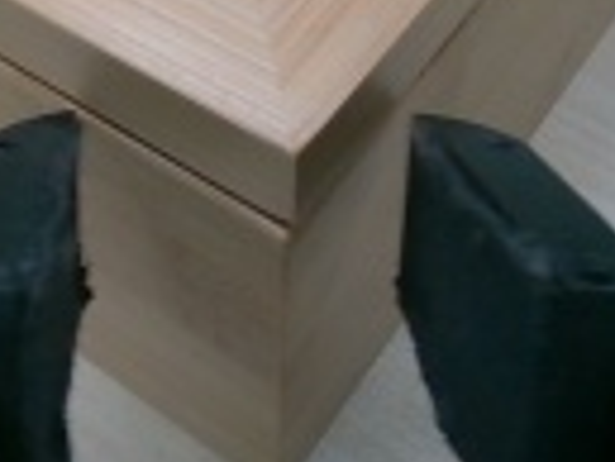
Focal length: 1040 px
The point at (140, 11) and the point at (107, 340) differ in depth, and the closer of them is the point at (140, 11).
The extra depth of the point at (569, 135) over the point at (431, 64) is one hundred two millimetres.
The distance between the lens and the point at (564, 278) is seventy-four millimetres.
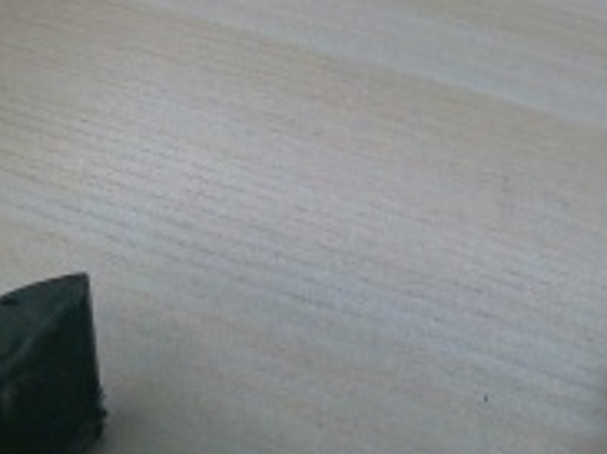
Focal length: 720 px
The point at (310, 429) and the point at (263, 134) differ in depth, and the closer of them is the point at (310, 429).
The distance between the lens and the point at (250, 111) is one hundred thirty-two millimetres.
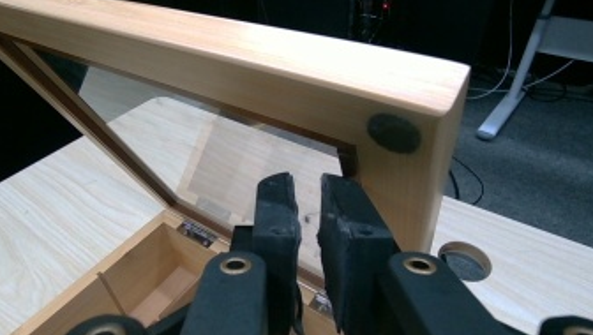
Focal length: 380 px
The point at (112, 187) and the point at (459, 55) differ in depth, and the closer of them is the point at (112, 187).
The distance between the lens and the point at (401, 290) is sixty-five millimetres.
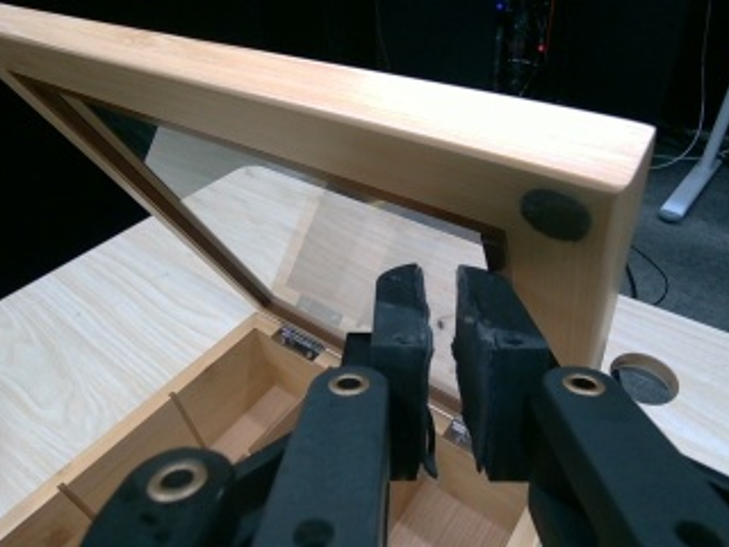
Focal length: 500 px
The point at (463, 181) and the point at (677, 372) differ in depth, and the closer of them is the point at (463, 181).
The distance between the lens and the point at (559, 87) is two thousand one hundred eleven millimetres.
